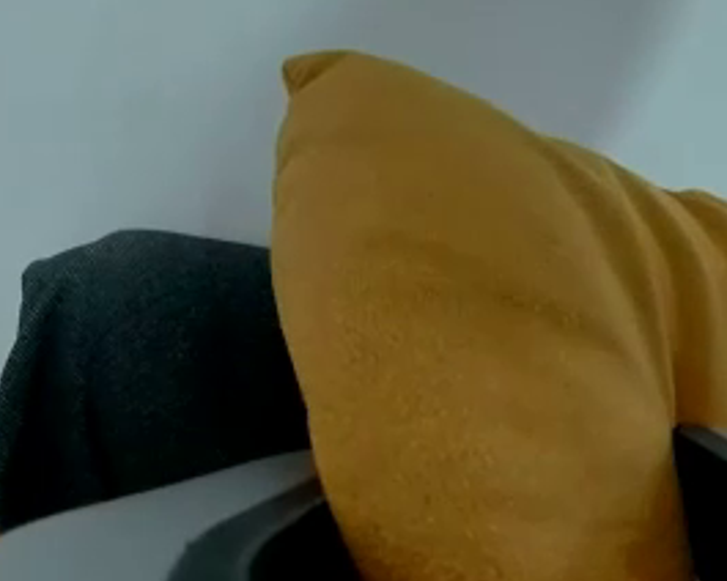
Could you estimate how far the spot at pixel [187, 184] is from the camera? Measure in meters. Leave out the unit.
0.262
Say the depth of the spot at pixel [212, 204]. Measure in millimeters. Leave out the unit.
266
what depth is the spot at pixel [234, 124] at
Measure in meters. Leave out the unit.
0.250
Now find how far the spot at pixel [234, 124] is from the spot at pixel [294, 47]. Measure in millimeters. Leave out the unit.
57
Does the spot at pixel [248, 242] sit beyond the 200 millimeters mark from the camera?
Yes.
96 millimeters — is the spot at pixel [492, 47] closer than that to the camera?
No.
